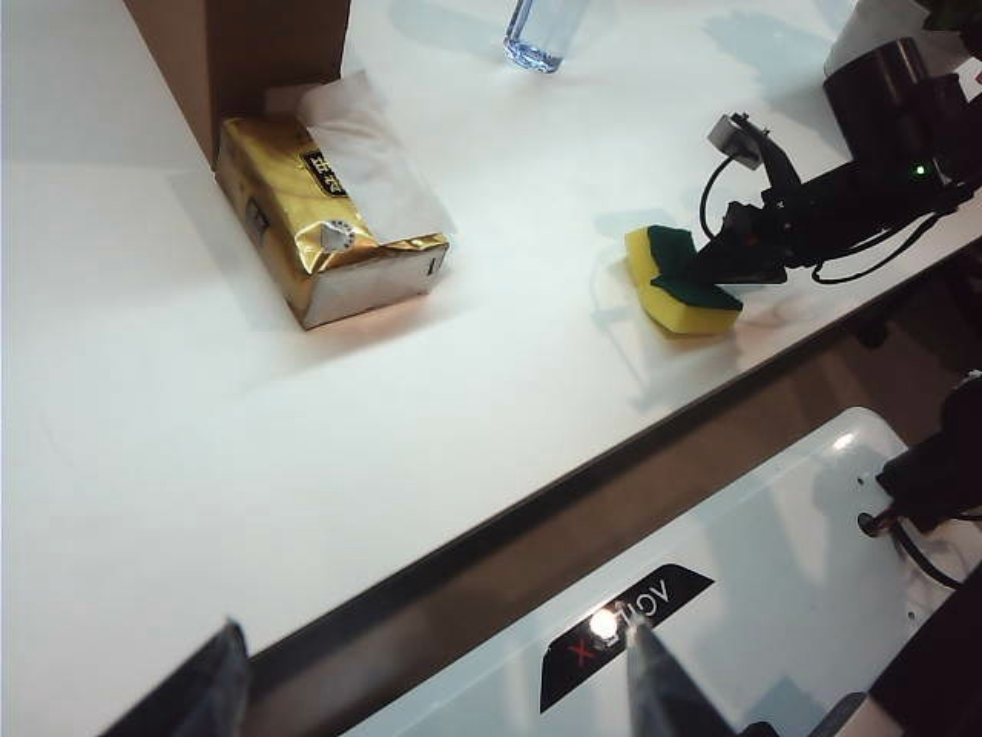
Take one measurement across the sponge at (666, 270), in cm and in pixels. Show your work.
Actual size ≈ 10.4 cm
Edge pixels: (637, 230), (712, 332)
Size in the image = sqrt((712 - 637)^2 + (332 - 230)^2) = 127 px
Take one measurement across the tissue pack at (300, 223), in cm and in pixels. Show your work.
Actual size ≈ 15.0 cm
Edge pixels: (218, 159), (398, 300)
Size in the image = sqrt((398 - 218)^2 + (300 - 159)^2) = 229 px
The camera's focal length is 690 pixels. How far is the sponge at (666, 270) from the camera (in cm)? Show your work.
Depth = focal length * actual size / size in the image = 690 * 10.4 / 127 = 56.5 cm
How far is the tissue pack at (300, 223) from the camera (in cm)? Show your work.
Depth = focal length * actual size / size in the image = 690 * 15.0 / 229 = 45.2 cm
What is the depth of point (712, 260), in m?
0.550
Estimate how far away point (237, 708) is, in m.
0.093
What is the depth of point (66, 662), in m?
0.324
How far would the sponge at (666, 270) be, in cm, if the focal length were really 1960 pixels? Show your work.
Depth = focal length * actual size / size in the image = 1960 * 10.4 / 127 = 160.5 cm
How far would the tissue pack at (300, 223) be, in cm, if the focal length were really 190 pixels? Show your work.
Depth = focal length * actual size / size in the image = 190 * 15.0 / 229 = 12.4 cm
